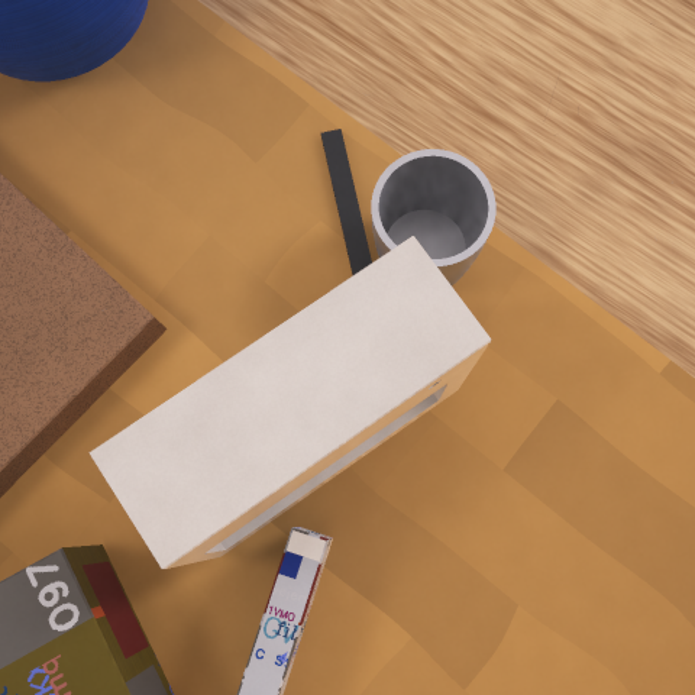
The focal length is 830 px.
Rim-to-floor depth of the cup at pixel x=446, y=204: 4.9 centimeters
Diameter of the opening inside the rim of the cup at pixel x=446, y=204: 4.3 centimeters
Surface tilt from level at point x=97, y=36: 75°
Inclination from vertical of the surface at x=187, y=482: 90°
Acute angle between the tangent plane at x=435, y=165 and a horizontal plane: 88°
